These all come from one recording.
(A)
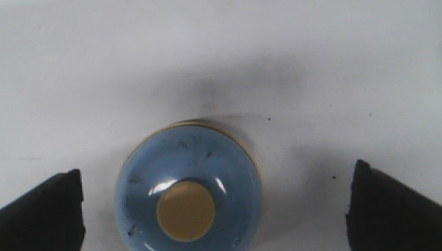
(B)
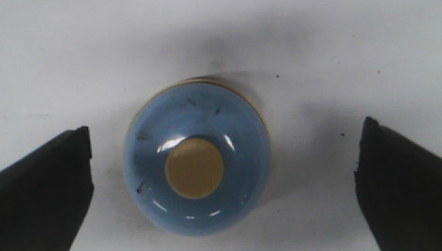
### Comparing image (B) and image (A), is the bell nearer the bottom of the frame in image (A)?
yes

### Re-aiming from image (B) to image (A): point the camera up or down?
up

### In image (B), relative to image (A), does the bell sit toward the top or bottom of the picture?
top

